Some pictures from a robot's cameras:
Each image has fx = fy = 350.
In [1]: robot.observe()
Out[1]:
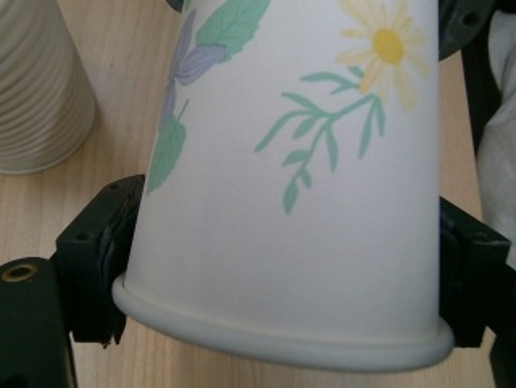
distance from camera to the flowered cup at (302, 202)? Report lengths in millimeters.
59

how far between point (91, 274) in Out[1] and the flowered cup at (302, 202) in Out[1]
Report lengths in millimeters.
45

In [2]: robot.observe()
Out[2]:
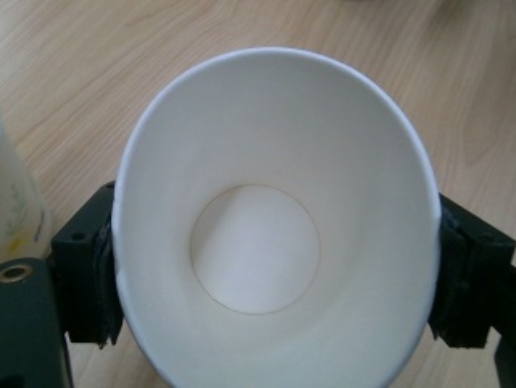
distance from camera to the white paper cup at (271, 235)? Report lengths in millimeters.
135

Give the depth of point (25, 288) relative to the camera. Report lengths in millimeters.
56

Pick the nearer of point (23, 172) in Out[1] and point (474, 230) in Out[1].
point (474, 230) in Out[1]

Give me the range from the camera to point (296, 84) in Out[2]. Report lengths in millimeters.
90

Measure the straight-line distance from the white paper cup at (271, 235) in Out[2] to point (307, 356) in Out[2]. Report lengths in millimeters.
55

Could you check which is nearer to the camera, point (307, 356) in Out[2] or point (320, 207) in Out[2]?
point (307, 356) in Out[2]

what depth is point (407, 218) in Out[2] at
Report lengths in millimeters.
85

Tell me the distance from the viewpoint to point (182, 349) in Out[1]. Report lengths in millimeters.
163

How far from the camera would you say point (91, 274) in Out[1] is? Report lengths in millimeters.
69

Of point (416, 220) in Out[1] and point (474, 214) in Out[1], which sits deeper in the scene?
point (474, 214) in Out[1]

